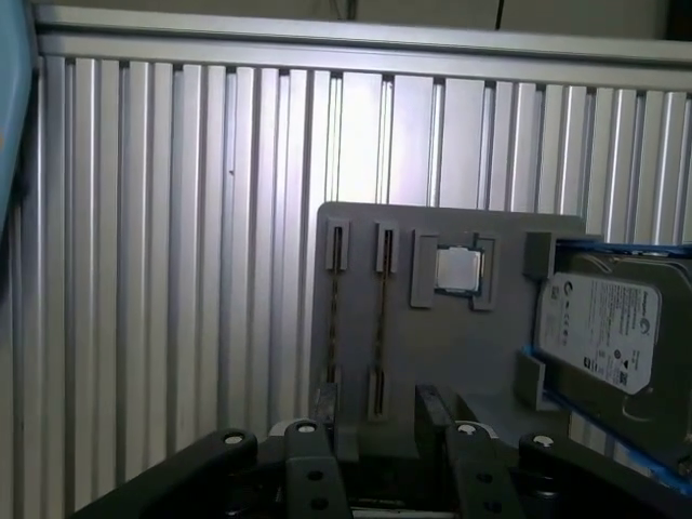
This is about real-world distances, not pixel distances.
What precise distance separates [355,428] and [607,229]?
9.94 inches

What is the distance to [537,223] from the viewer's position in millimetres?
325

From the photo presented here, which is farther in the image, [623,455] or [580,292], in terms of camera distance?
[623,455]

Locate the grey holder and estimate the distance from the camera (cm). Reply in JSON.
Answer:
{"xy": [433, 358], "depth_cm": 33.0}

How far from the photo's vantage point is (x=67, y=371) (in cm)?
33.3

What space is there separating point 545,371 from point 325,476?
0.875ft

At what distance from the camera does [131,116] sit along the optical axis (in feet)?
1.048

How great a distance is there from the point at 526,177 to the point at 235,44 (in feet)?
0.798

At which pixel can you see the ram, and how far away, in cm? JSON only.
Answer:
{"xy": [378, 314], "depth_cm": 32.5}

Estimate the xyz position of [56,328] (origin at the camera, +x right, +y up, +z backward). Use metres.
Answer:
(-0.225, -0.049, -0.329)

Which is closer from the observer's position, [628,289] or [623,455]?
[628,289]

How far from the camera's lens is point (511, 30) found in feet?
1.064

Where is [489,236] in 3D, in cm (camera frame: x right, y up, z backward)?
(10.5, 2.1, -31.5)

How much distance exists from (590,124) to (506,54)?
0.086 metres

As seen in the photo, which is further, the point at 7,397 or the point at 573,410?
the point at 7,397

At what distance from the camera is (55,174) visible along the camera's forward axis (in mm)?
321

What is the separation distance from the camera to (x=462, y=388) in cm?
33.2

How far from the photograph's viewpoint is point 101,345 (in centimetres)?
33.0

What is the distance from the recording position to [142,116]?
32.0cm
